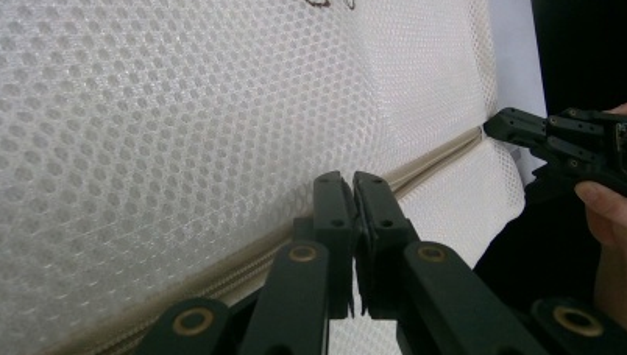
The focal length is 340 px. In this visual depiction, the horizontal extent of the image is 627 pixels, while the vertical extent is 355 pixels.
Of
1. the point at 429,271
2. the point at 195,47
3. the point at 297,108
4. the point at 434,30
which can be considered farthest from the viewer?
the point at 434,30

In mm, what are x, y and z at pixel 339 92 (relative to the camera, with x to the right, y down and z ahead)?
(11, -36, 145)

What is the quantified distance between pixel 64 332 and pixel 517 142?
0.303 m

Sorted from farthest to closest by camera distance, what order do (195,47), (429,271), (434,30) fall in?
(434,30) → (195,47) → (429,271)

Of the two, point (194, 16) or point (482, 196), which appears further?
point (482, 196)

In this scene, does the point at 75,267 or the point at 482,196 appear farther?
the point at 482,196

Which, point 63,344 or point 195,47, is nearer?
point 63,344

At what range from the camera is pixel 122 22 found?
89 mm

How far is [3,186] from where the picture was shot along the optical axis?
0.072 metres

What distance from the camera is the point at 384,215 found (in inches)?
3.25

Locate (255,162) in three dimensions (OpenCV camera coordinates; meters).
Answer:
(-0.020, -0.005, 0.114)

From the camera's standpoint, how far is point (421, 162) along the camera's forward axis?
19.5cm

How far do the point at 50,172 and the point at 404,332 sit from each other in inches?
3.45

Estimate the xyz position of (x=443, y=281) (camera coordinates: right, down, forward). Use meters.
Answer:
(0.024, 0.019, 0.061)

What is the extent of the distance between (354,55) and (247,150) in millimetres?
75

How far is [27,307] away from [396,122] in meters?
0.160

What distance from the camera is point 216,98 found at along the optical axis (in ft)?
0.345

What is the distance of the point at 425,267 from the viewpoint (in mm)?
66

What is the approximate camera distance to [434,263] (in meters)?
0.067

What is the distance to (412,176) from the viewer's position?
0.616 feet

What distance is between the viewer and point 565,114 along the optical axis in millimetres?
273

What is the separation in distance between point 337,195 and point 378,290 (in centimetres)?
2.7
